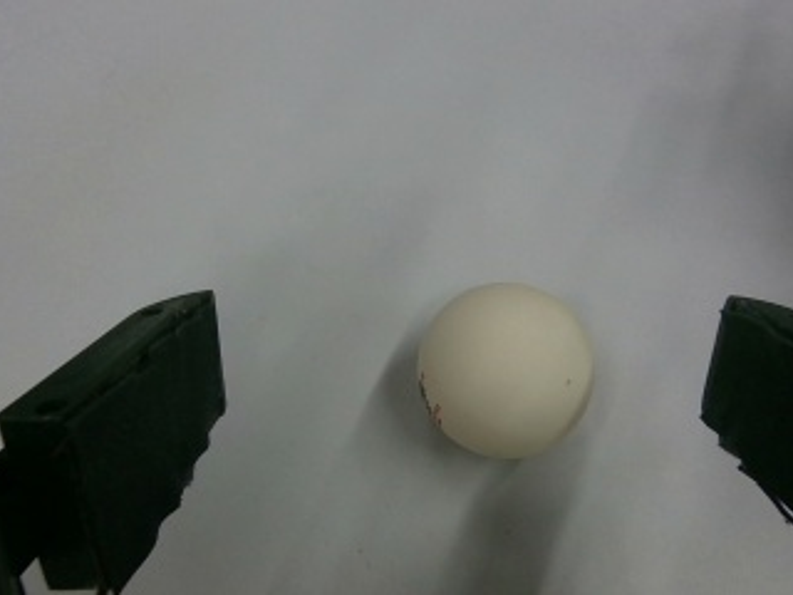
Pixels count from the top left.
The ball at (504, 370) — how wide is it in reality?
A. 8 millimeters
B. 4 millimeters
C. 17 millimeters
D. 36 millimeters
D.
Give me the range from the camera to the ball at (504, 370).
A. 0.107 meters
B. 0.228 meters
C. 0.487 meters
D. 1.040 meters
A.
